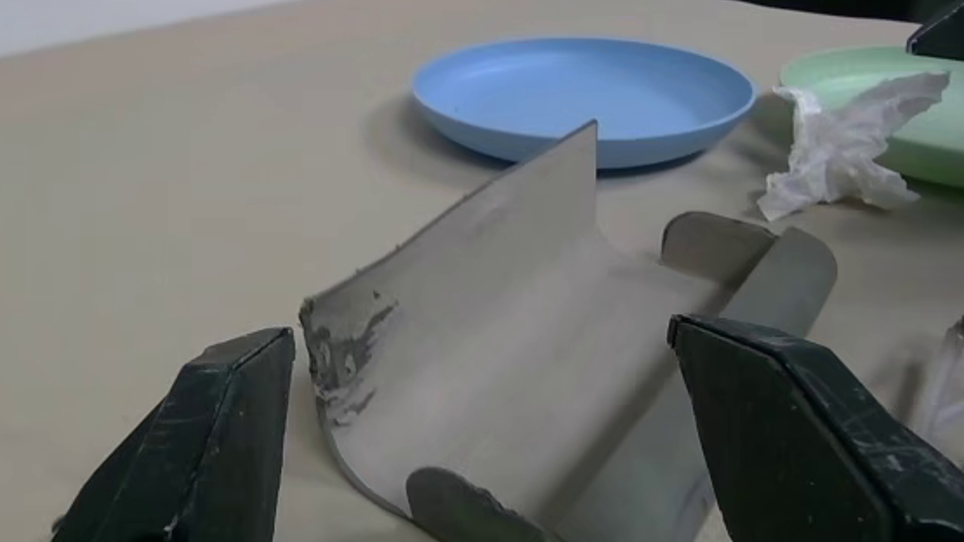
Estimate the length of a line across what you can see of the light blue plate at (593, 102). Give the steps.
True span ~ 17.5 cm
Endpoints: (413, 90), (746, 114)
Span in pixels = sqrt((746 - 413)**2 + (114 - 90)**2) = 334 px
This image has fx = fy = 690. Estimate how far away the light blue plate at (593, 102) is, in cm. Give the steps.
Depth = focal length * true span / span in pixels = 690 * 17.5 / 334 = 36.2 cm
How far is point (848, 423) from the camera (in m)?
0.07
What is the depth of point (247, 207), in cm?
30.5
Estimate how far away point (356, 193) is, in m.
0.31
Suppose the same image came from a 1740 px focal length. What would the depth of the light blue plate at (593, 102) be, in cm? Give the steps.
Depth = focal length * true span / span in pixels = 1740 * 17.5 / 334 = 91.2 cm
